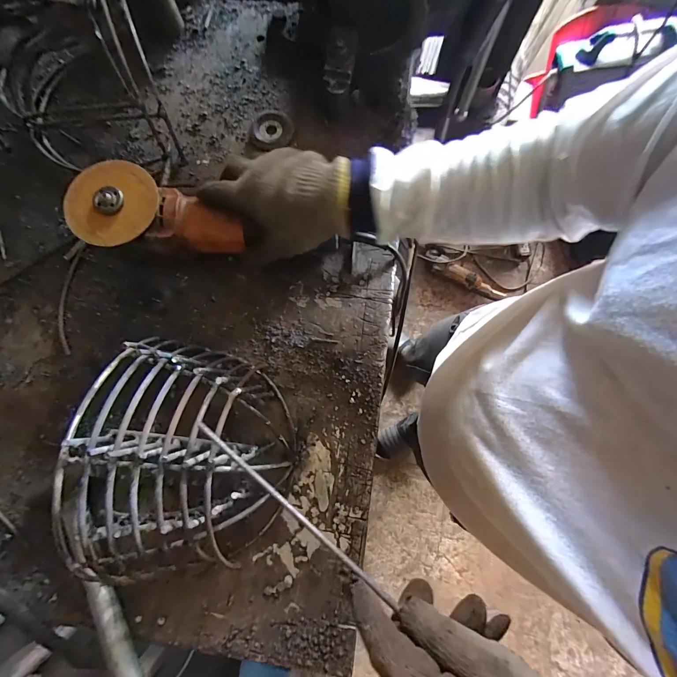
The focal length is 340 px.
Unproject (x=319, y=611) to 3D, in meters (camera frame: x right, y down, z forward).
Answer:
(-0.020, 0.278, 0.344)

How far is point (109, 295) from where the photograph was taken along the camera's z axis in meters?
0.426

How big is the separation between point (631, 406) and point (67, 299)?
56.6 cm

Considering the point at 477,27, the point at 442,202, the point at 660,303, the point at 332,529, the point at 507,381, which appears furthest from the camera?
the point at 477,27

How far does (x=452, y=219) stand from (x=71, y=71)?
1.840 ft

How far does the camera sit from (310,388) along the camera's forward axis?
398mm

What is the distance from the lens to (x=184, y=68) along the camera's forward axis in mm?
484

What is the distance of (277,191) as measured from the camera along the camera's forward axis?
0.311 meters

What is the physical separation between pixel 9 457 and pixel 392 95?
645 mm

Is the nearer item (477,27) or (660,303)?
(660,303)

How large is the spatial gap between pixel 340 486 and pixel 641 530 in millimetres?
255

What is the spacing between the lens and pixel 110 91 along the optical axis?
1.519 ft

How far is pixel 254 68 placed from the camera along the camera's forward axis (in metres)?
0.482

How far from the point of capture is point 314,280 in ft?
1.405

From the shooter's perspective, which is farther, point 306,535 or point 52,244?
point 52,244

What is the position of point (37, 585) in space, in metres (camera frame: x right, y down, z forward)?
(-0.315, 0.259, 0.352)

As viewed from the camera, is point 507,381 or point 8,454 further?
point 8,454

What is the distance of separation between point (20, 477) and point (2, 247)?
0.288m

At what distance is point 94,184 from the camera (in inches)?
13.74

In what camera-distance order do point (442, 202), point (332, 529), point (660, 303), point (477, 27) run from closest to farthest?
point (660, 303) → point (442, 202) → point (332, 529) → point (477, 27)

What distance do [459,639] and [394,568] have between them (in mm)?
1127

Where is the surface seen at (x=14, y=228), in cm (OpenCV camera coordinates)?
(-42.1, -14.3, 43.8)

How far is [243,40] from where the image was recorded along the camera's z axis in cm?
48.6
